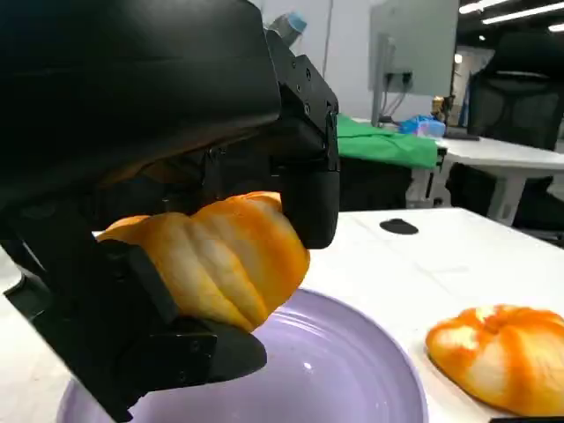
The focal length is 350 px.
<question>Is the plate seen at (x=345, y=369) farther from the camera than pixel (x=375, y=122)? Reply YES or NO.</question>
<answer>NO</answer>
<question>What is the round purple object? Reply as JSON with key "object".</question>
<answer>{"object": "plate"}</answer>
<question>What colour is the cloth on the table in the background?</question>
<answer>The cloth is green.</answer>
<question>is the roll seen at (x=497, y=352) closer than 90mm to the camera
Reply YES or NO.</question>
<answer>NO</answer>
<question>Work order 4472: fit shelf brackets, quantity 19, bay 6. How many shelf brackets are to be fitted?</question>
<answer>The work order calls for 19 shelf brackets.</answer>
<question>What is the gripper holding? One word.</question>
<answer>Bread</answer>
